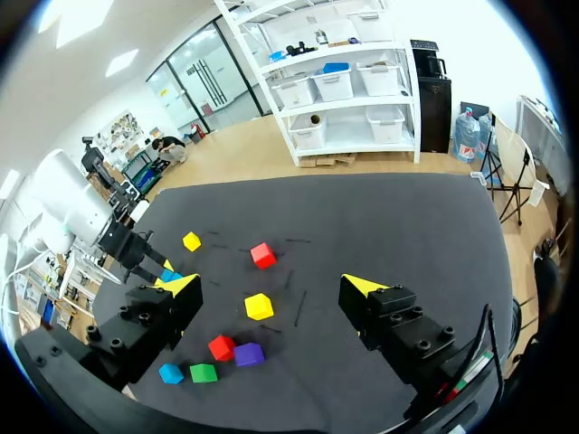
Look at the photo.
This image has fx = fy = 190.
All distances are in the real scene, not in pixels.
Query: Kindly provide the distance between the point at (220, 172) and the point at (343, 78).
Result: 1.91 meters
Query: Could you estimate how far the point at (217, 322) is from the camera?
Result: 0.28 meters
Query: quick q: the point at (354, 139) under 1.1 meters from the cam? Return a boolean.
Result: False
